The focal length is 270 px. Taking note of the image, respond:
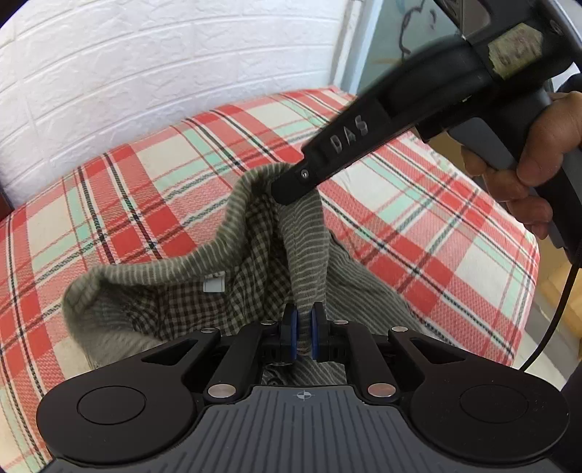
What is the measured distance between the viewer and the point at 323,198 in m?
0.35

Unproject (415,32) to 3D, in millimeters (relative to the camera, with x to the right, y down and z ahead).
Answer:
(398, -747, 670)

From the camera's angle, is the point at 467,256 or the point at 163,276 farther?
the point at 467,256

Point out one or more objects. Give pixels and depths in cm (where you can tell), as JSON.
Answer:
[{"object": "white brick-textured wall", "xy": [164, 73], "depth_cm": 35.0}, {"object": "small garment", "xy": [306, 233]}, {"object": "small white label", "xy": [214, 283], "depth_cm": 18.9}, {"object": "black cable", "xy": [557, 320]}]

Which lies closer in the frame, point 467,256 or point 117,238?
point 117,238

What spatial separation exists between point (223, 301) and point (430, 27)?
1143mm

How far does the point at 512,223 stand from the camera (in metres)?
0.38

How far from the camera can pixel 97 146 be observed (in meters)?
0.34

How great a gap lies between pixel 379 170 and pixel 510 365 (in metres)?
0.34

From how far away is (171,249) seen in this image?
267 mm

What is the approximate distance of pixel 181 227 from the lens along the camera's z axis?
11.15 inches

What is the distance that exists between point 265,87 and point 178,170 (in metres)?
0.33

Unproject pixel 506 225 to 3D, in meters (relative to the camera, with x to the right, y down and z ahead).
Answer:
(0.354, -0.035, 0.373)

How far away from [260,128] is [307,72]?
30.2 centimetres

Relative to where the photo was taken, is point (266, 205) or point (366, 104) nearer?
point (366, 104)

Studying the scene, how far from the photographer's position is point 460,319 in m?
0.26

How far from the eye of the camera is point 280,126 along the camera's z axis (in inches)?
16.43

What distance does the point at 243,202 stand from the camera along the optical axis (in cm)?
17.1
